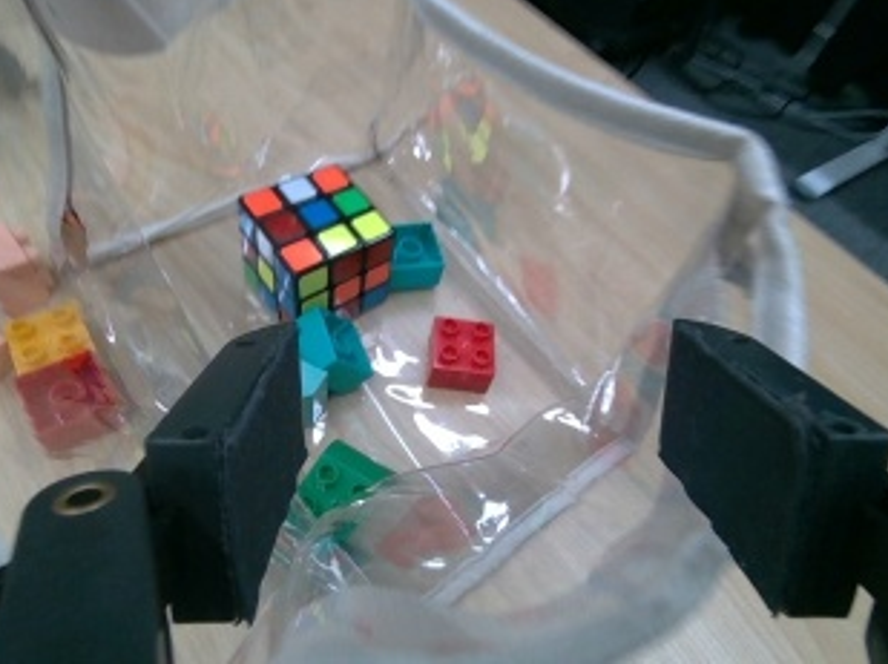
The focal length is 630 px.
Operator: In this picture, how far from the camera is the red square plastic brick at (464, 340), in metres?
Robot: Approximately 0.319 m
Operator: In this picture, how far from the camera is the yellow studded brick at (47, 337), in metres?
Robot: Approximately 0.278 m
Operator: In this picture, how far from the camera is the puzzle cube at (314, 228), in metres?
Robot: Approximately 0.292 m
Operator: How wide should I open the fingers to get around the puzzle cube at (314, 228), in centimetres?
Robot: Approximately 7.4 cm
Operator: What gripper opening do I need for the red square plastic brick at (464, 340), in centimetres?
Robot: Approximately 3.4 cm
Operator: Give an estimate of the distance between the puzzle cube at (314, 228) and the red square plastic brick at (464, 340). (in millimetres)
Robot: Approximately 93 mm
